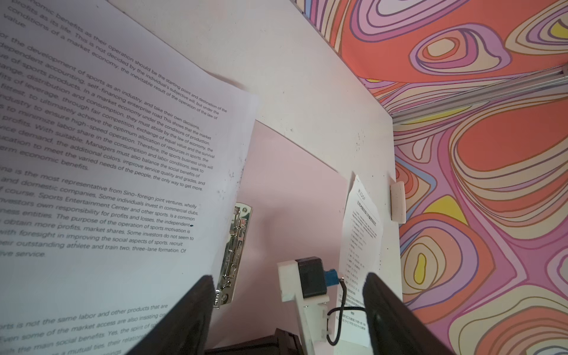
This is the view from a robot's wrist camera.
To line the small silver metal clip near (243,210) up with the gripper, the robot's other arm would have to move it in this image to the right.
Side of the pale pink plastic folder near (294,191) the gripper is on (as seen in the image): left
